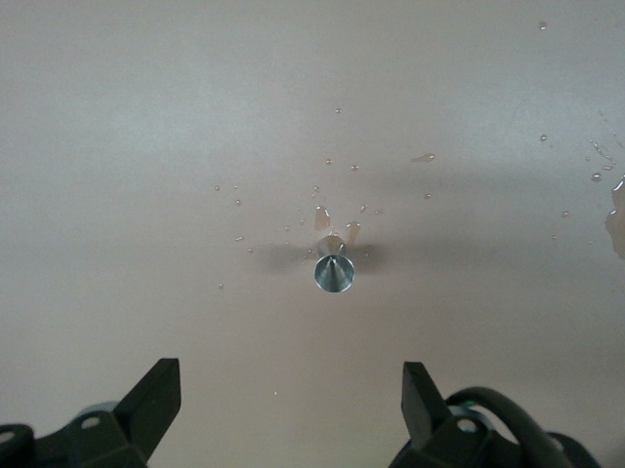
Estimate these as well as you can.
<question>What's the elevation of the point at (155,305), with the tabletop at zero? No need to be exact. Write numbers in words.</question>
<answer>Zero centimetres</answer>
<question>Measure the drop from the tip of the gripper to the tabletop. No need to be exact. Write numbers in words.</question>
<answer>Thirty-nine centimetres</answer>
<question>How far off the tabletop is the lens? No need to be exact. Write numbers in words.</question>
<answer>Fifty-four centimetres</answer>
